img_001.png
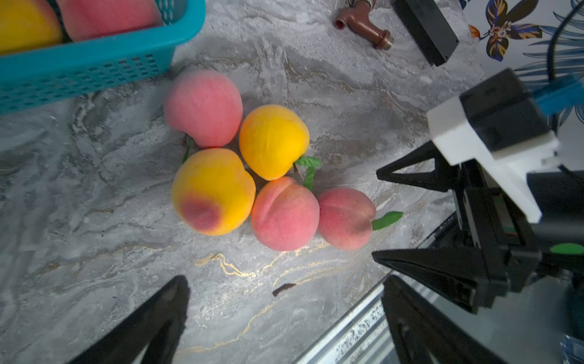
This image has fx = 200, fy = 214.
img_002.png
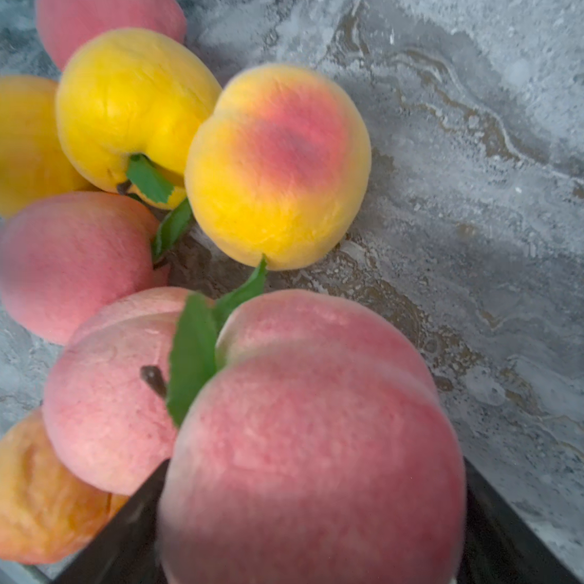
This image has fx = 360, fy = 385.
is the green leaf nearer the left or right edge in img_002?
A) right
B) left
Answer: B)
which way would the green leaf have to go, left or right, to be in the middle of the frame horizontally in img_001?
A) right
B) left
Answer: B)
